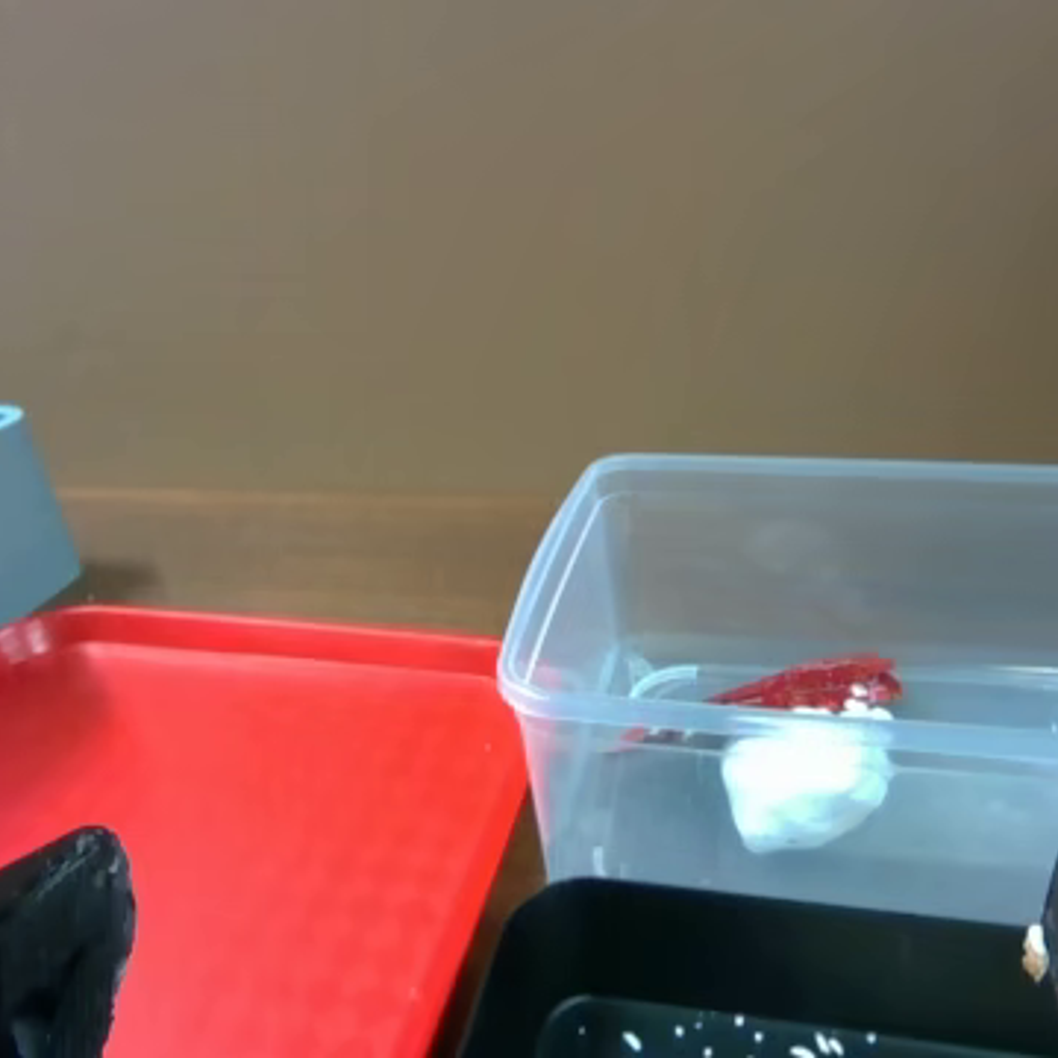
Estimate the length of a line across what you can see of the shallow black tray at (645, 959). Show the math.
Actual span: about 14.6 cm
Edges: (492, 968), (1018, 968)
Span in pixels = 1018 - 492 = 526 px
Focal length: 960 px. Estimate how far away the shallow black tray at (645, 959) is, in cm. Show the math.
Distance = focal length * actual span / span in pixels = 960 * 14.6 / 526 = 26.6 cm
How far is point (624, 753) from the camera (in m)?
0.263
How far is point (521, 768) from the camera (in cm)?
38.7
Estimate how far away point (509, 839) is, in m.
0.348
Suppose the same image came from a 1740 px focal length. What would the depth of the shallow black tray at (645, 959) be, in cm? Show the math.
Distance = focal length * actual span / span in pixels = 1740 * 14.6 / 526 = 48.3 cm
